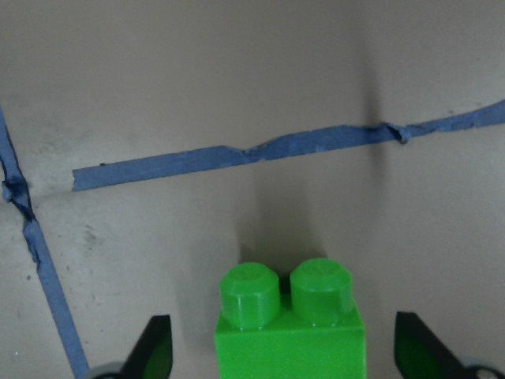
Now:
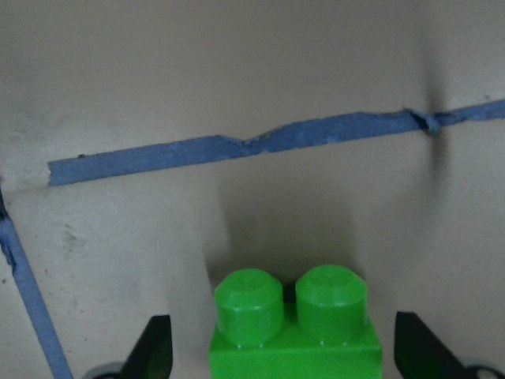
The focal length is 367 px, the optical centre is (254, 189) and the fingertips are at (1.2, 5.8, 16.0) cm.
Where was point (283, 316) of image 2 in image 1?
[280, 303]
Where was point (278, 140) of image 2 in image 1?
[273, 149]
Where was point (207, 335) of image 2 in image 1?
[212, 323]
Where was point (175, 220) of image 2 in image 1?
[184, 220]
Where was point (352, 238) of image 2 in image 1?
[338, 235]
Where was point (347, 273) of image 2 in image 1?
[334, 265]
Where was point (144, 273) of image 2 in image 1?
[155, 268]
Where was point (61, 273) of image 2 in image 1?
[81, 269]
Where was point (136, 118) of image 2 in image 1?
[151, 131]
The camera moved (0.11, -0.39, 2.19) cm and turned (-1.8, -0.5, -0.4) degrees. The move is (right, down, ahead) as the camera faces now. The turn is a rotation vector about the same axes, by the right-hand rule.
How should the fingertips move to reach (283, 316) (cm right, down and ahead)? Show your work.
Match in image 1: (280, 303)
Lens distortion: small
With the camera's turn undone = (280, 303) rotated by (1.8, 0.5, 0.4) degrees = (282, 291)
Parallax in y = 291 - 316 = -25 px
Pixels from centre = 291 - 189 = 102 px
Depth = (focal length × move down - pixels from centre × move ahead) / parallax = (367 × (-0.39) - 102 × 2.19) / (-25) = (-143.13 - 223.38) / (-25) = -366.51 / (-25) = 14.7 cm
Right of the camera = (x - centre x) × depth / focal length = (283 - 254) × 14.7 / 367 = 1.2 cm
Down from the camera = (y - centre y) × depth / focal length = (316 - 189) × 14.7 / 367 = 5.1 cm
Offset = (right, down, depth) - fingertips = (1.2, 5.1, 14.7) - (1.2, 5.8, 16.0) = (0.0, -0.7, -1.3) cm
If I closed now, would that point be between the fingertips? yes
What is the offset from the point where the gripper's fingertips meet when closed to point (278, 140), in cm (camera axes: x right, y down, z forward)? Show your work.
Match in image 1: (273, 149)
Lens distortion: small
With the camera's turn undone = (273, 149) rotated by (1.8, 0.5, 0.4) degrees = (277, 137)
Parallax in y = 137 - 140 = -3 px, too small to triangulate
Estimated depth ≈ 14.2 cm
Right of the camera = (x - centre x) × depth / focal length = (278 - 254) × 14.2 / 367 = 0.9 cm
Down from the camera = (y - centre y) × depth / focal length = (140 - 189) × 14.2 / 367 = -1.9 cm
Offset = (right, down, depth) - fingertips = (0.9, -1.9, 14.2) - (1.2, 5.8, 16.0) = (-0.3, -7.7, -1.8) cm
If I closed now, would that point be between the fingertips? no
